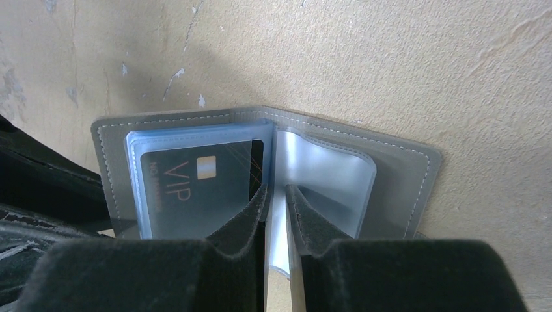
Which way, right or left, should the grey card holder near (361, 171) be shifted to be centred horizontally in the image?
Left
What's the sideways direction that gets the gripper clear of the dark VIP card?
Right
